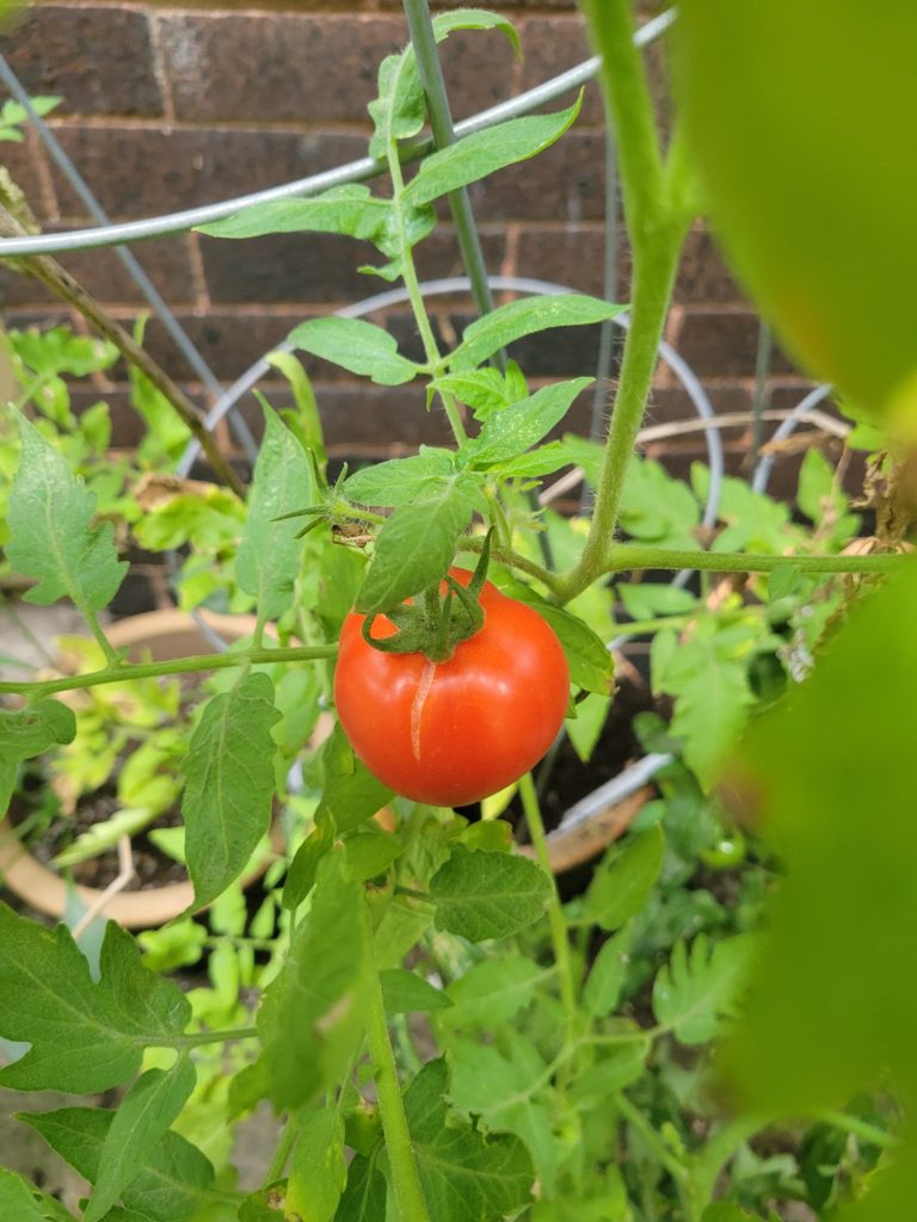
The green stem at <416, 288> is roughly 0.1 inches across.
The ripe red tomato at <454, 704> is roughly 2.3 inches across.
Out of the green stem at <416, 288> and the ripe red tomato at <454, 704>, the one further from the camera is the green stem.
